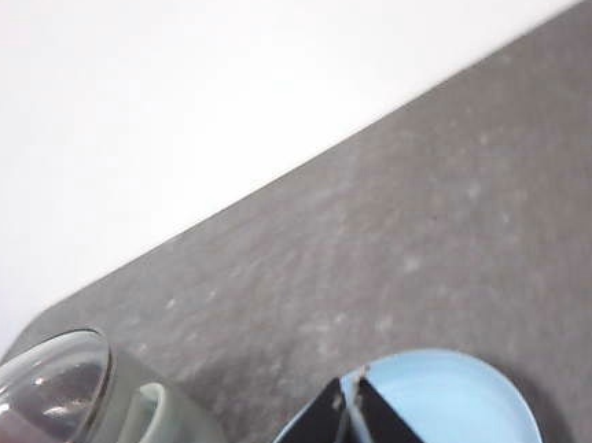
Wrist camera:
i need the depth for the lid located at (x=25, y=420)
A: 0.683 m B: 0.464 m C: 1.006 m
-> B
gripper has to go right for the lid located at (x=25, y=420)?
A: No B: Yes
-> A
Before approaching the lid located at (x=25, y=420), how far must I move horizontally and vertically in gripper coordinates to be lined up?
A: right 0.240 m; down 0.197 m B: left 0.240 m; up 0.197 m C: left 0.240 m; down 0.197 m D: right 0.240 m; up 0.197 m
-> C
